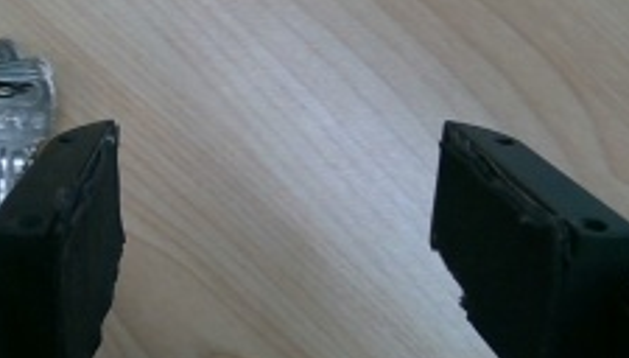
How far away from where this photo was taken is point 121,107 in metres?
0.173

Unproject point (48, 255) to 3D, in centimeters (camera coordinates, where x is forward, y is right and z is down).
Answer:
(6.6, -3.0, 0.9)

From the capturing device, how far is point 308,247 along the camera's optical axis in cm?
17.6

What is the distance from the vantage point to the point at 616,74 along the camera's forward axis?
0.195 meters

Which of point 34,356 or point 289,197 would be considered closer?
point 34,356

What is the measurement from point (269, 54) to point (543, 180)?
111mm

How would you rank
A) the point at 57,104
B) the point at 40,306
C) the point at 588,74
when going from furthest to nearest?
the point at 588,74 → the point at 57,104 → the point at 40,306

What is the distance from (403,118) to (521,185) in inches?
3.96

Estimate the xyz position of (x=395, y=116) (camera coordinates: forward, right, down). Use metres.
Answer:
(0.184, 0.023, -0.019)

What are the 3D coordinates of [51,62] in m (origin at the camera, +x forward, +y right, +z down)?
(0.172, -0.079, -0.035)

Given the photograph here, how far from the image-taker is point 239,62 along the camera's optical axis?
0.180 metres

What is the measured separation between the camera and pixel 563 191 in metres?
0.084

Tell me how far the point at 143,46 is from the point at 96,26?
0.63 inches

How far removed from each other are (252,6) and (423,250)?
8.7cm

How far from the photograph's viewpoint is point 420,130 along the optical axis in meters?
0.185

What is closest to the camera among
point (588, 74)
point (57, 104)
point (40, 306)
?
point (40, 306)

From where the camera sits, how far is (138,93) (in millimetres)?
174

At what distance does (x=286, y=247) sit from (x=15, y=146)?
0.082m

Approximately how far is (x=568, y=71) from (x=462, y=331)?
8.4 cm

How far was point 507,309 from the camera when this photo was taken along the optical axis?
0.283ft

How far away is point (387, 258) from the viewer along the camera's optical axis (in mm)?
179

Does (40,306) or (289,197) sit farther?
(289,197)
